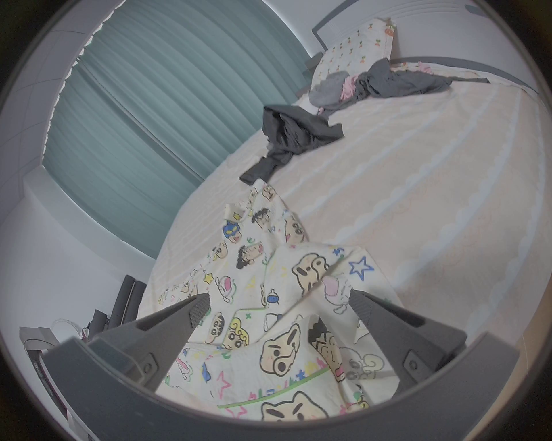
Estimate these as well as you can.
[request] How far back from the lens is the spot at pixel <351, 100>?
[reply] Approx. 0.369 m.
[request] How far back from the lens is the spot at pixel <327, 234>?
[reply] Approx. 0.188 m.
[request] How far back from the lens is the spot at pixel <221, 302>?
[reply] Approx. 0.225 m.
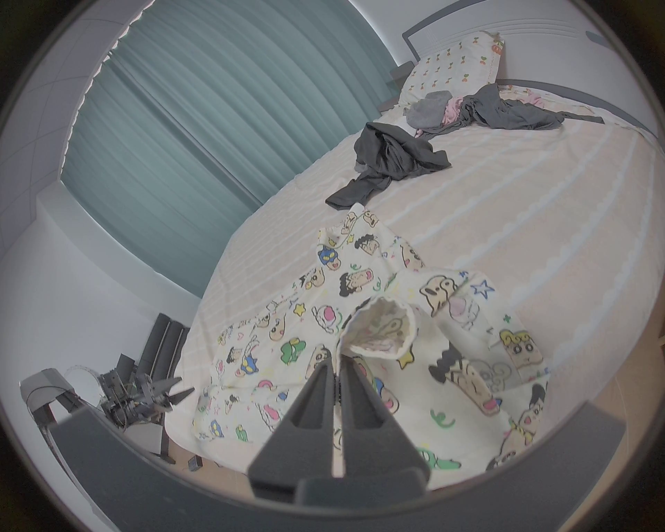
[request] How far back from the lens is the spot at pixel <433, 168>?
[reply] Approx. 0.325 m.
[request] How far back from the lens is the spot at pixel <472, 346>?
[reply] Approx. 0.138 m.
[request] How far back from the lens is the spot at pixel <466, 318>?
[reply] Approx. 0.156 m.
